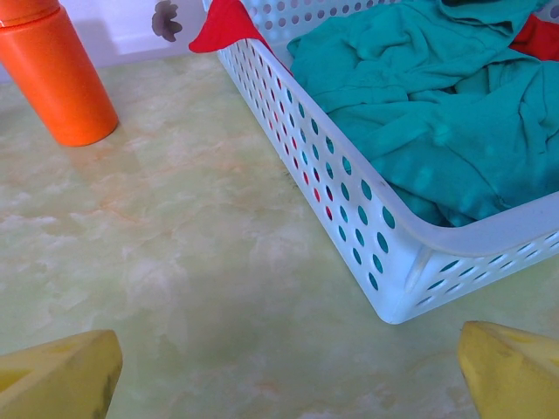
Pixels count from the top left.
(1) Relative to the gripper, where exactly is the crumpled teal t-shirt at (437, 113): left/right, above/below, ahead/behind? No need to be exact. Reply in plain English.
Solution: Getting the fingertips onto the crumpled teal t-shirt at (437, 113) requires moving 9 cm right, 4 cm up and 13 cm forward.
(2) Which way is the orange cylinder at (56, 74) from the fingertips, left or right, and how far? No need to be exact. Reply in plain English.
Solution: I need to move sideways to line up with the orange cylinder at (56, 74), and the move is 15 cm left.
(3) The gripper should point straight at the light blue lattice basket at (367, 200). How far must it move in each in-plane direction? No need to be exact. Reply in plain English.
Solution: Lining up the fingers on the light blue lattice basket at (367, 200) means moving them 3 cm right and 2 cm up.
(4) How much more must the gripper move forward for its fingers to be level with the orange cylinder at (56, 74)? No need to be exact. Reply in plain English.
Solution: Counting only the direction the gripper points, the orange cylinder at (56, 74) is ahead of the jaw tips by 17 cm.
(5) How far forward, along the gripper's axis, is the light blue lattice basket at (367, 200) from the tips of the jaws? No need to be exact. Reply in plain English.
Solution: The approach-axis offset between the TCP and the light blue lattice basket at (367, 200) is 5 cm.
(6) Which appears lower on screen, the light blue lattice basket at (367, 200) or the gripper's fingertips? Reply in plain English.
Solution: In the image, the gripper's fingertips appear lower than the light blue lattice basket at (367, 200).
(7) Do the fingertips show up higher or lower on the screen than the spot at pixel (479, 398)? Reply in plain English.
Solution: The fingertips are higher in the shot.
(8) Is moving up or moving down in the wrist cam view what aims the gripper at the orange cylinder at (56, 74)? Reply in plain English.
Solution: To aim directly at the orange cylinder at (56, 74), the end effector must shift, in its own camera frame, up.
